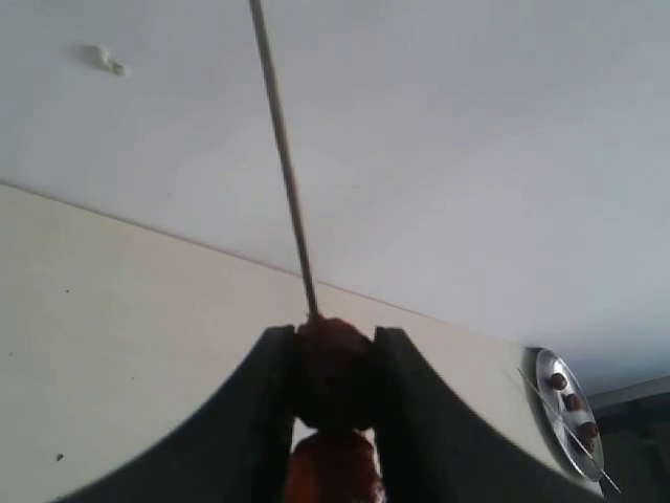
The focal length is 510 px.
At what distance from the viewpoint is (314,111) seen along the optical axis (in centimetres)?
30.9

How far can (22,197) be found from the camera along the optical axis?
0.328 m

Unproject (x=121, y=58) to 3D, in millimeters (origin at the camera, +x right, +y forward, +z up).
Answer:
(-105, 258, 84)

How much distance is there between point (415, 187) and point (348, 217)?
6.1 centimetres

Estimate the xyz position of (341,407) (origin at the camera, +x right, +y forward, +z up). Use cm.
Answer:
(0.2, 10.7, -3.7)

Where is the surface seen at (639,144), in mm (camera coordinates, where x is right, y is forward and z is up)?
(226, 386, 62)

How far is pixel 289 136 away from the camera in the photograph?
0.325 meters

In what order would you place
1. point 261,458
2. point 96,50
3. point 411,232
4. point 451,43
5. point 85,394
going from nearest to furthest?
point 261,458, point 96,50, point 451,43, point 85,394, point 411,232

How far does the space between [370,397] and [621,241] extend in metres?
0.518

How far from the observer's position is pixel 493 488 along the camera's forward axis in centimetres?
6.1

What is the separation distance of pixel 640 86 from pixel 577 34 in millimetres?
77

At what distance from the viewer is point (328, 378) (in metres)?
0.106

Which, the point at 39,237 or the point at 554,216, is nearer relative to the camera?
the point at 39,237

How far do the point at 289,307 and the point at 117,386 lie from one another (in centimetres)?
17.7

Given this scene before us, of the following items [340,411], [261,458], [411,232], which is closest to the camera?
[261,458]

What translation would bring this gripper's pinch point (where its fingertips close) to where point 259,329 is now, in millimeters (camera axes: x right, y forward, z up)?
(-63, 307, -52)

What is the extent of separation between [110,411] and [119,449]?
22 millimetres

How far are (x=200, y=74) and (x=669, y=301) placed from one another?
0.746m

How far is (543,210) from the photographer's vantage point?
45.5 centimetres

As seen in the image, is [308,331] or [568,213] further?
[568,213]

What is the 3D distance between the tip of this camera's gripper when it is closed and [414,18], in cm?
20.1

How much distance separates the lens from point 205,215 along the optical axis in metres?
0.389

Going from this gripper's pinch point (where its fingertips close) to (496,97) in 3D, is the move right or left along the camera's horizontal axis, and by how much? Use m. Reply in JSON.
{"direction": "right", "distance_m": 0.100}

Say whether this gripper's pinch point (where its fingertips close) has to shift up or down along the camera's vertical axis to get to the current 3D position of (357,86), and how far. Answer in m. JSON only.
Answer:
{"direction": "up", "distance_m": 0.113}

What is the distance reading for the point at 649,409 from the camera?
2066 millimetres

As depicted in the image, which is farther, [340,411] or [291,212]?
[291,212]

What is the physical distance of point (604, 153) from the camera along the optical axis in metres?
0.390
